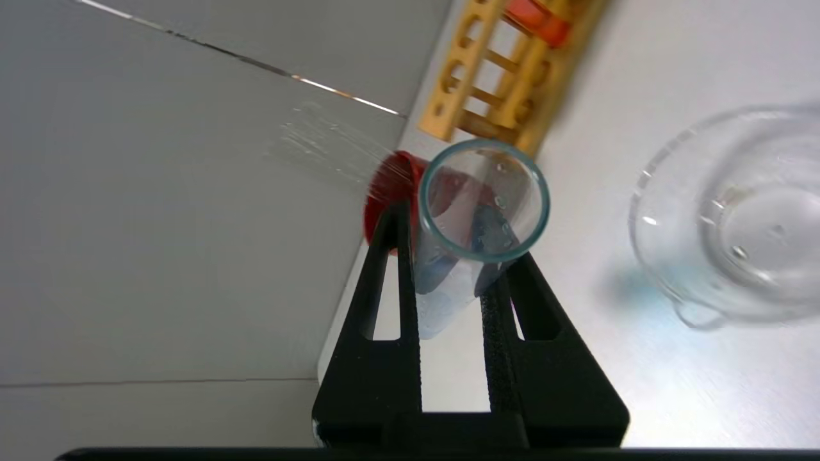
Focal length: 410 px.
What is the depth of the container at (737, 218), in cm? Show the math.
True span ≈ 10.7 cm
Edges: (724, 112), (724, 322)
Span in the image = 322 − 112 = 210 px
Depth = focal length × true span / span in the image = 410 × 10.7 / 210 = 20.9 cm
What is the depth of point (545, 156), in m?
0.313
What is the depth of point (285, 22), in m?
0.408
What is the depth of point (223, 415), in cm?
60.1
